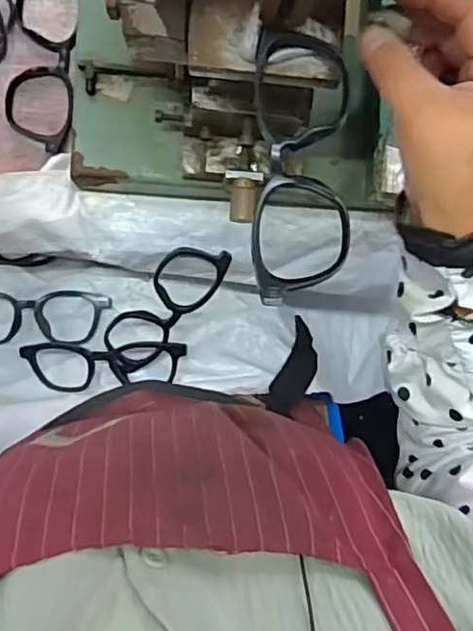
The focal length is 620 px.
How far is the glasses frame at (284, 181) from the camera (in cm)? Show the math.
Endpoints: (277, 28), (277, 306)
Real size ≈ 13.5 cm
Size in pixels = 306 - 28 = 278 px
Distance from the camera = focal length * real size / size in pixels = 620 * 13.5 / 278 = 30.1 cm
